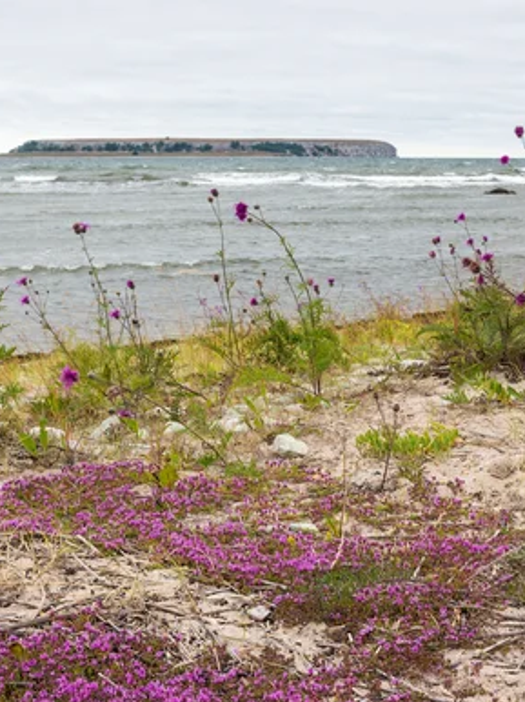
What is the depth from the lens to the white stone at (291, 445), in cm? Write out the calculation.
Edge pixels: (269, 446), (308, 448)
Physical size parallel to the image plane ≈ 21.7 cm
Size in the image = sqrt((308 - 269)^2 + (448 - 446)^2) = 39 px
Focal length ≈ 890 px
Distance from the camera = focal length * physical size / size in the image = 890 * 21.7 / 39 = 495.2 cm
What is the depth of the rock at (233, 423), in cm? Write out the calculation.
Edge pixels: (216, 424), (248, 424)
Physical size parallel to the image plane ≈ 19.3 cm
Size in the image = 248 - 216 = 32 px
Distance from the camera = focal length * physical size / size in the image = 890 * 19.3 / 32 = 536.8 cm
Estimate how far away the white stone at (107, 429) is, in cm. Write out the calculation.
Edge pixels: (92, 439), (118, 415)
Physical size parallel to the image plane ≈ 21.8 cm
Size in the image = sqrt((118 - 92)^2 + (439 - 415)^2) = 35 px
Distance from the camera = focal length * physical size / size in the image = 890 * 21.8 / 35 = 554.3 cm
